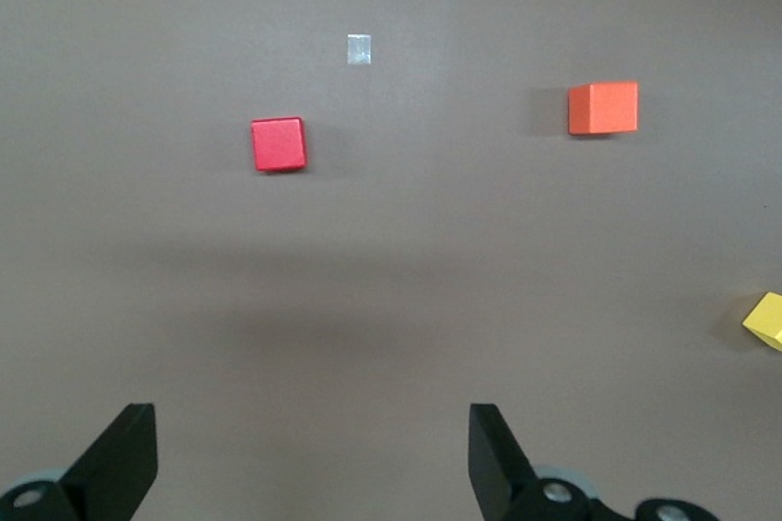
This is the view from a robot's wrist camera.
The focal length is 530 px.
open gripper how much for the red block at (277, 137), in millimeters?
~49 millimeters
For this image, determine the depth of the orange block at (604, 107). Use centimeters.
~52.1 centimeters
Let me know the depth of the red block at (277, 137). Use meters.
~0.513 meters
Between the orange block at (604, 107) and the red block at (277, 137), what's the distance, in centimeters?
~32.2 centimeters
